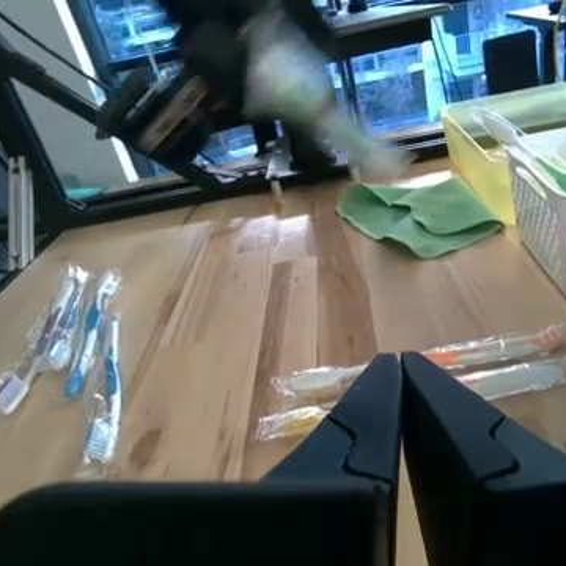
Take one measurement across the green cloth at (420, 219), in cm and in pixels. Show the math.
Actual size ≈ 14.5 cm
Edges: (352, 224), (491, 215)
Size in pixels = √((491 − 352)² + (224 − 215)²) = 139 px
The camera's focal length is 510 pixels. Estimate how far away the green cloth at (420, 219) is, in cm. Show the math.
Distance = focal length × actual size ÷ size in pixels = 510 × 14.5 ÷ 139 = 53.2 cm
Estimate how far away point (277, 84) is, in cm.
24.2
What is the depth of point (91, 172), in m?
3.329
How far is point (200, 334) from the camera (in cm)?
41.6
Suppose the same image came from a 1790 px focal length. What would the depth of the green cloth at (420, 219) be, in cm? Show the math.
Distance = focal length × actual size ÷ size in pixels = 1790 × 14.5 ÷ 139 = 186.7 cm
